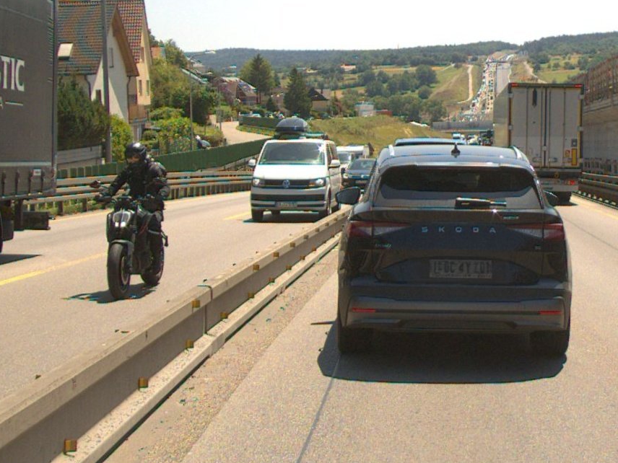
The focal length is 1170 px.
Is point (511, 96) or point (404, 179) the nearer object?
point (404, 179)

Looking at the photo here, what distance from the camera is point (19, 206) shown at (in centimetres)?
1902

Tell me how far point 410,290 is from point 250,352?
1.74 meters

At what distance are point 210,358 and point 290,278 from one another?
513 cm

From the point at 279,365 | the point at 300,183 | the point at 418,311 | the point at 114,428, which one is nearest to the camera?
the point at 114,428

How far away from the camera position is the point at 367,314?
27.0 ft

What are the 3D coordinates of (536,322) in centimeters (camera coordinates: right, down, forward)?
(160, 62, 815)

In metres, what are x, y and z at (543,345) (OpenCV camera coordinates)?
(1.81, 0.84, 8.94)

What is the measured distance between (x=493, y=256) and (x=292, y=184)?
2060 cm

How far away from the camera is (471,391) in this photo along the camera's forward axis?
25.3 feet

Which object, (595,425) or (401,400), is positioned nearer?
(595,425)

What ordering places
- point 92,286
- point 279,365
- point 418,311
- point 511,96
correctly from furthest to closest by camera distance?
point 511,96, point 92,286, point 279,365, point 418,311

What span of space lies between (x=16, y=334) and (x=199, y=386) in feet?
10.6

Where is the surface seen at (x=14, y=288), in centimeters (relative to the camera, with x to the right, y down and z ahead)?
(-341, 63, 1407)

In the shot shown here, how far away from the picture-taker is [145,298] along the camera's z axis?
12.9 m

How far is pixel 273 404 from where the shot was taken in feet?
24.2

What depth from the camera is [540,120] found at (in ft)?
128

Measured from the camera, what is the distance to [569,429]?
262 inches

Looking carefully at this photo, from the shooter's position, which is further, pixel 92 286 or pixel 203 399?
pixel 92 286

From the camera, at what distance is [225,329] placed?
9.86 metres

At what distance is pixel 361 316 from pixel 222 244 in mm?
12749

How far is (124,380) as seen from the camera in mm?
6697

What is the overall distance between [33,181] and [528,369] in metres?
10.8
